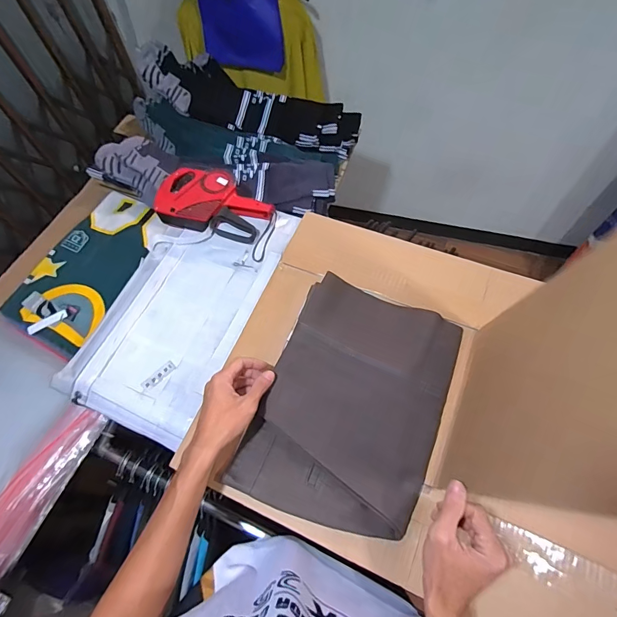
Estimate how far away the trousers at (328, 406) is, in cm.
56.4
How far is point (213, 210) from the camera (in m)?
0.74
